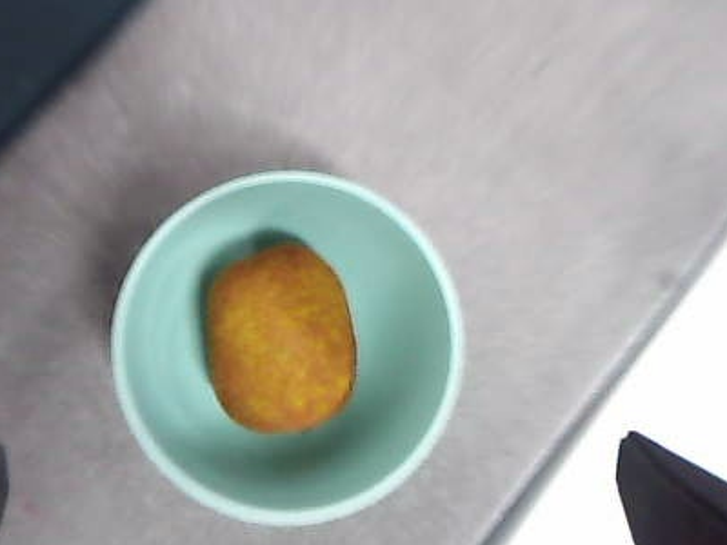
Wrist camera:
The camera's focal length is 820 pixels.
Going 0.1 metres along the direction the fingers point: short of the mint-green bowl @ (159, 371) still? yes
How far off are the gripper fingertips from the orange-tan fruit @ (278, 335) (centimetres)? 17.5
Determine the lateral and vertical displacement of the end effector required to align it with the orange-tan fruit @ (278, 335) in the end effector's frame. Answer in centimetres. left: 1.4; down: 5.8
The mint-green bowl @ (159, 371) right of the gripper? no
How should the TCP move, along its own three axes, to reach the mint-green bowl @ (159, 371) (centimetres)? left: 5.9; down: 7.5; forward: 16.8
